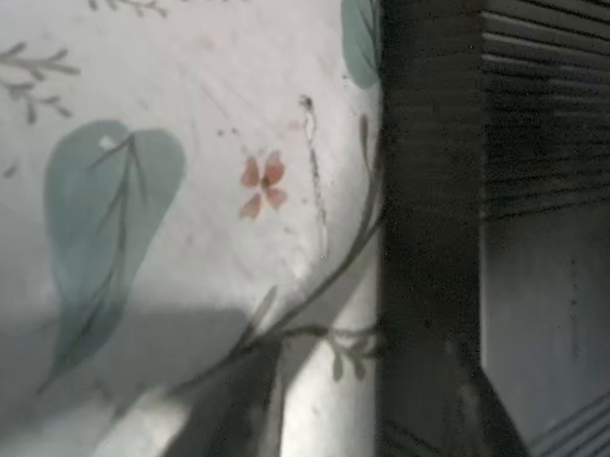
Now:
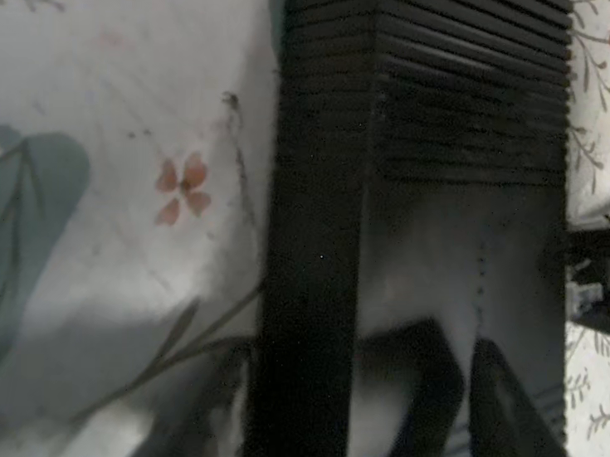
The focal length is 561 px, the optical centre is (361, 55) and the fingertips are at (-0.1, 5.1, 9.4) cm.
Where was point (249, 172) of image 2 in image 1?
[321, 171]
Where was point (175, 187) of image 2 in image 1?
[257, 182]
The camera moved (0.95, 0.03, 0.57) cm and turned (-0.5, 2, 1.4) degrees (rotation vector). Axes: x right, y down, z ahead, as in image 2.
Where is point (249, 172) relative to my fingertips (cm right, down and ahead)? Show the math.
Match in image 1: (321, 171)
Lens distortion: small
Corrected for the turn = (321, 171) rotated by (0.5, -2, -1.4) degrees = (304, 167)
Shift in x = 304 - 249 = 55 px
Pixels from centre = 304 - 361 = -57 px
Depth = (focal length · move right - pixels from centre · move ahead) / shift = (561 · 0.95 - (-57) · 0.57) / 55 = (532.95 - (-32.49)) / 55 = 565.44 / 55 = 10.3 cm
Right of the camera ≈ -2.1 cm
Down from the camera ≈ 2.0 cm
Offset = (right, down, depth) - fingertips = (-2.1, 2.0, 10.3) - (-0.1, 5.1, 9.4) = (-2.0, -3.1, 0.9) cm
Would closing now pinch that exact spot? no
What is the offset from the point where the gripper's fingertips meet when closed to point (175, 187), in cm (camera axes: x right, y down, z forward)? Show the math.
Match in image 1: (257, 182)
Lens distortion: small
Corrected for the turn = (257, 182) rotated by (0.5, -2, -1.4) degrees = (240, 180)
Shift in x = 240 - 175 = 65 px
Pixels from centre = 240 - 361 = -121 px
Depth = (focal length · move right - pixels from centre · move ahead) / shift = (561 · 0.95 - (-121) · 0.57) / 65 = (532.95 - (-68.97)) / 65 = 601.92 / 65 = 9.3 cm
Right of the camera ≈ -3.1 cm
Down from the camera ≈ 2.0 cm
Offset = (right, down, depth) - fingertips = (-3.1, 2.0, 9.3) - (-0.1, 5.1, 9.4) = (-3.0, -3.1, -0.1) cm
Would closing now pinch that exact spot? no
